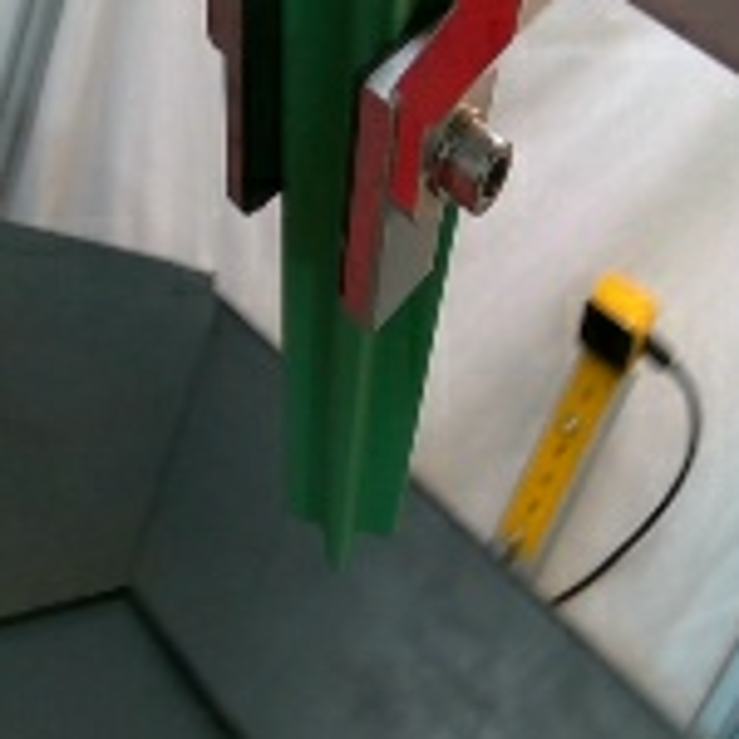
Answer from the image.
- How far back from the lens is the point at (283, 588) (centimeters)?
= 57
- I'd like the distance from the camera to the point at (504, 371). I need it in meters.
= 0.70
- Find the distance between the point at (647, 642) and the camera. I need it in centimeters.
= 63
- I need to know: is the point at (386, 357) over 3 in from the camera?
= yes
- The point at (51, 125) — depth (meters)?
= 0.93
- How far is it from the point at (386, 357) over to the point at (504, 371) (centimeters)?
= 55
